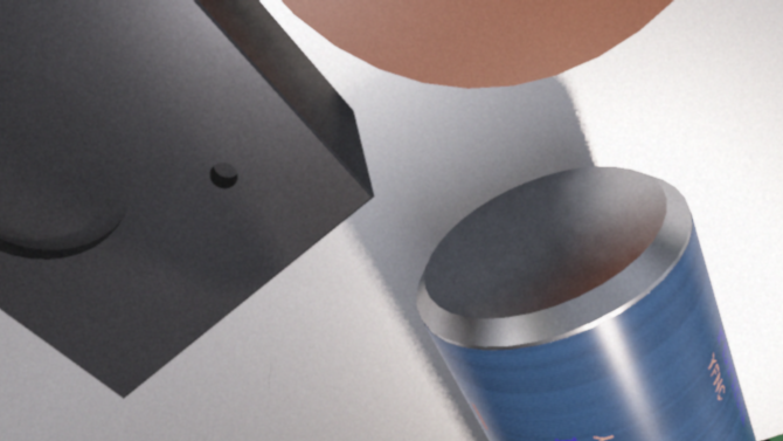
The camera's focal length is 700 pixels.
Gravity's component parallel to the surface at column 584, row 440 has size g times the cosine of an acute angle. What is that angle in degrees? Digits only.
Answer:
71
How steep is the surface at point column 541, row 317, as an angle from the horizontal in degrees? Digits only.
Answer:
48
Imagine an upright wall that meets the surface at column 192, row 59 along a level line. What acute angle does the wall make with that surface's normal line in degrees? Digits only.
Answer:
0
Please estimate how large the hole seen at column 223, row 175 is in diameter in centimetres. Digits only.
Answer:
0.5
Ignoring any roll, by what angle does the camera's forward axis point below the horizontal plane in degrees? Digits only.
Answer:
66
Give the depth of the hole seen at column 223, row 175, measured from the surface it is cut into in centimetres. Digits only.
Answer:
0.6
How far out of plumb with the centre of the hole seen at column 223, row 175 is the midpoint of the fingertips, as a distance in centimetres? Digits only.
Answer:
4.9
